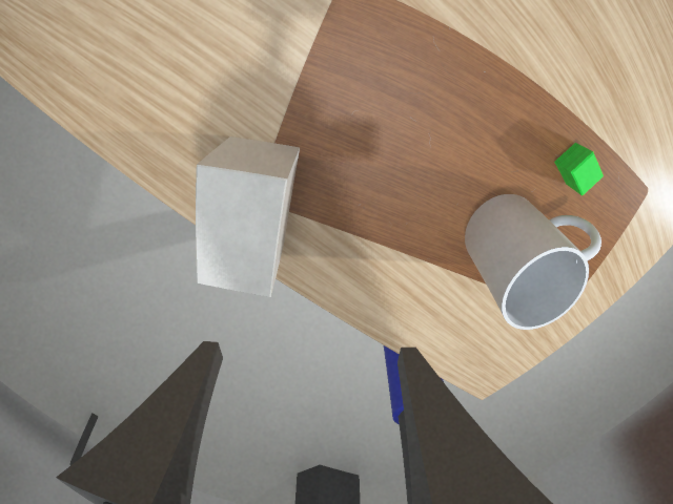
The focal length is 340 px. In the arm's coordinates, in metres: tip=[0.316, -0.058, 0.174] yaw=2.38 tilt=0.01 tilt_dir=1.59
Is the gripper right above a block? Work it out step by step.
Block: at (243, 213)
Going straight down, the gripper lands at: (324, 173)
Error right in the image ~ -0.051 m
Error up in the image ~ 0.000 m
Image right, in the arm's axes = (cos(yaw), sin(yaw)) = (cos(2.38), sin(2.38)) = (-0.724, 0.690)
Image up, in the arm's axes = (-sin(yaw), cos(yaw)) = (-0.690, -0.724)
Move = error right * image right + error up * image up = -0.051 * (-0.724, 0.690) + 0.000 * (-0.690, -0.724) = (0.037, -0.035) m
Target = tip + move = (0.316, -0.058) + (0.037, -0.035) = (0.353, -0.093) m
Length of the move = sqrt(0.037**2 + (-0.035)**2) = 0.051 m
Lined up (within 0.02 m)? 0.051 >= 0.02, so no
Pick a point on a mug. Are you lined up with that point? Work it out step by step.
Mug: at (517, 244)
Going straight down, the gripper lands at: (324, 173)
Error right in the image ~ 0.149 m
Error up in the image ~ -0.025 m
Image right, in the arm's axes = (cos(yaw), sin(yaw)) = (cos(2.38), sin(2.38)) = (-0.724, 0.690)
Image up, in the arm's axes = (-sin(yaw), cos(yaw)) = (-0.690, -0.724)
Move = error right * image right + error up * image up = 0.149 * (-0.724, 0.690) + (-0.025) * (-0.690, -0.724) = (-0.091, 0.121) m
Target = tip + move = (0.316, -0.058) + (-0.091, 0.121) = (0.225, 0.063) m
Length of the move = sqrt((-0.091)**2 + 0.121**2) = 0.151 m
Lined up (within 0.02 m)? 0.151 >= 0.02, so no
